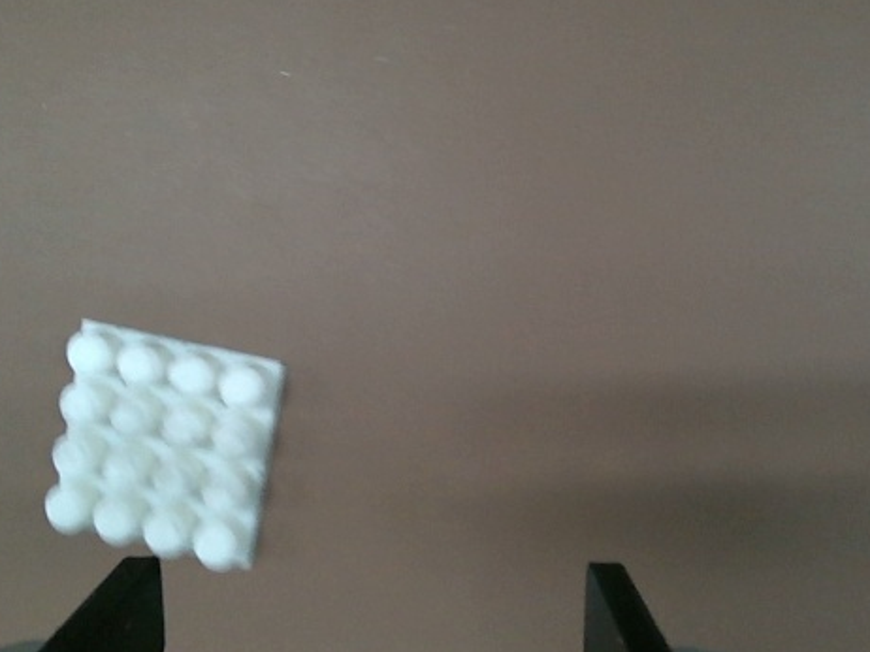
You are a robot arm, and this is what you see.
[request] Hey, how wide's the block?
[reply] 124 mm
